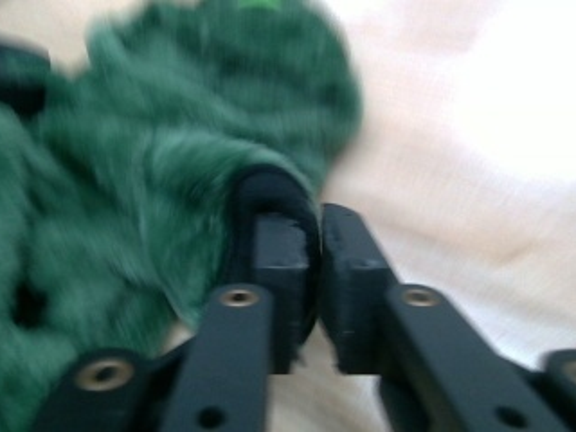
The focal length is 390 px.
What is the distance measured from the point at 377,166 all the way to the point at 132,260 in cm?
10.0

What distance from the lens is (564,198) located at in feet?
0.467

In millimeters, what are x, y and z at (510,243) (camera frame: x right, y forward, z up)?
(76, 136, -10)

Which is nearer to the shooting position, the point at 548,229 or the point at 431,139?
the point at 548,229

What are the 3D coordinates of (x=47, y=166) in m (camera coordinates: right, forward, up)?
(-0.093, 0.147, 0.019)

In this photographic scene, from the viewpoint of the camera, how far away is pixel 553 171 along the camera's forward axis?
0.149 m

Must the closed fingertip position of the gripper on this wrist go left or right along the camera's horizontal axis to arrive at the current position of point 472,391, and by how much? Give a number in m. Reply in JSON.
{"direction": "right", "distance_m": 0.018}

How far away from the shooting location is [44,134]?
0.507ft

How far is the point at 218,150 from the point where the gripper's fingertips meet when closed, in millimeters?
38

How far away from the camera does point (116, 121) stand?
0.509ft

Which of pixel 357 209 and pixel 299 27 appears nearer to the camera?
pixel 357 209

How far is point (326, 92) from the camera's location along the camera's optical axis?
0.171 m

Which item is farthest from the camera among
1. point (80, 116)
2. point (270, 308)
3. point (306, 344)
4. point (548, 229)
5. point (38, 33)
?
point (38, 33)

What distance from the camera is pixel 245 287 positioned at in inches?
2.87

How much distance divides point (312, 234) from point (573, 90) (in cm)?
14.7

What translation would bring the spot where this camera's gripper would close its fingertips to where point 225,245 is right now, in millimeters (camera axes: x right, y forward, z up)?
(-23, 2, -2)

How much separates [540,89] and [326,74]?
9.2cm

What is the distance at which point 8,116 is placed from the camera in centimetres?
14.4

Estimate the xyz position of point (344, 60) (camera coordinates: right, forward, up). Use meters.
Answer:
(0.025, 0.173, 0.069)

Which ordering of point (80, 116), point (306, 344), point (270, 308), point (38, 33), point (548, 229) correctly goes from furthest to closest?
point (38, 33) → point (80, 116) → point (548, 229) → point (306, 344) → point (270, 308)

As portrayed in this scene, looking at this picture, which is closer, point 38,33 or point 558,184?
point 558,184

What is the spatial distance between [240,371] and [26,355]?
3.52 inches

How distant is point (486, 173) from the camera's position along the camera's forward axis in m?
0.151

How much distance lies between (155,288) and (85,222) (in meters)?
0.040

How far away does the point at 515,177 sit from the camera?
149 mm

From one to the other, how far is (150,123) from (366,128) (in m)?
0.091

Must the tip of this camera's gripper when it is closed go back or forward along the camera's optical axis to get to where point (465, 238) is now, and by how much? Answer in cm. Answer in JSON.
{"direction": "forward", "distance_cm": 2.6}
